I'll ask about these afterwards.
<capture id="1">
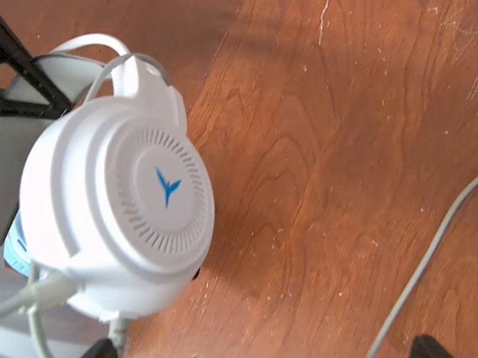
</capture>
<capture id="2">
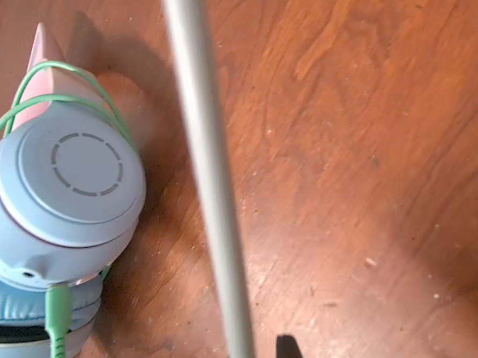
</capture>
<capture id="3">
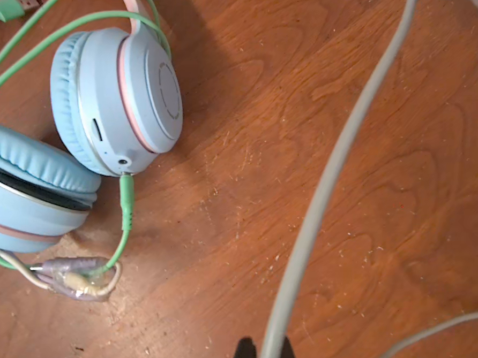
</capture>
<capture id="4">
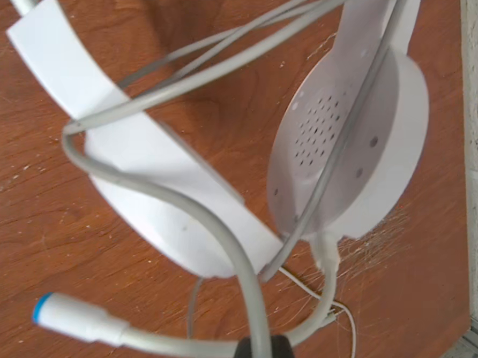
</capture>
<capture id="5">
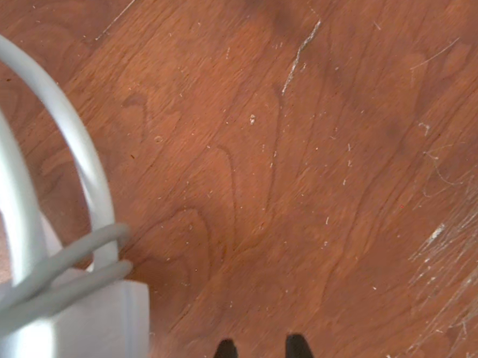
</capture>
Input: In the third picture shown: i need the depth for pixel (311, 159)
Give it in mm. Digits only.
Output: 268
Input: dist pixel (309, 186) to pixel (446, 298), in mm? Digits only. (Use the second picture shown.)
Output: 64
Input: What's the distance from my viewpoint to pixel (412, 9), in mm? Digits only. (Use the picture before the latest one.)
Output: 161
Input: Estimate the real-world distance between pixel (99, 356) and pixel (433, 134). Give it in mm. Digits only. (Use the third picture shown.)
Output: 288
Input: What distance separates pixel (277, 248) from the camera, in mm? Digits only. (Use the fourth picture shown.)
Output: 144
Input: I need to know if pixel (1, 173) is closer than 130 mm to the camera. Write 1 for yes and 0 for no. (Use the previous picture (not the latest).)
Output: 0
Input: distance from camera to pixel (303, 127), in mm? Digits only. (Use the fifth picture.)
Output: 234
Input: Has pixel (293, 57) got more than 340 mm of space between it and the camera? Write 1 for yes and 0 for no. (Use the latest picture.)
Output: 0
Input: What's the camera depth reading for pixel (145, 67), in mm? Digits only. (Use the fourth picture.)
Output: 254
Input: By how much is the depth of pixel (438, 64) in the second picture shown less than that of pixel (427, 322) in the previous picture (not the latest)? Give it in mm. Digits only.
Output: 388
